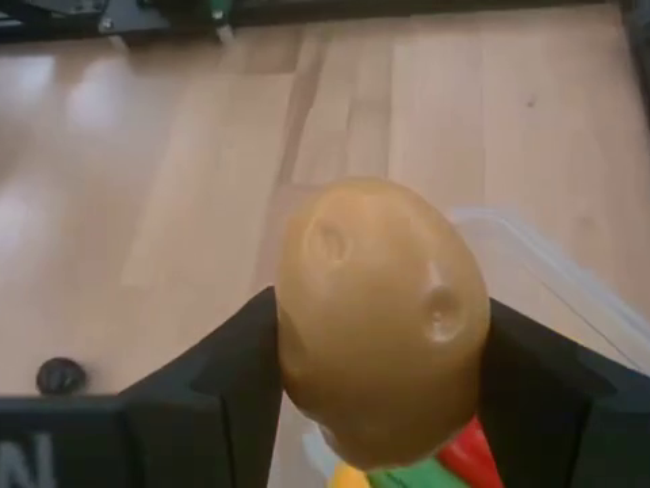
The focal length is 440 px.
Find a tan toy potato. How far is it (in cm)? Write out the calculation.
Position in the image: (381, 319)
Edge pixels: (279, 344), (489, 328)
Apparent size = √((489 − 279)² + (344 − 328)²) = 211 px
Physical size ≈ 4.1 cm
Distance = focal length × physical size ÷ apparent size = 440 × 4.1 ÷ 211 = 8.5 cm
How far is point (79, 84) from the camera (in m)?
0.39
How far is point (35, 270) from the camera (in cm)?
31.2
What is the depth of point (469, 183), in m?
0.28
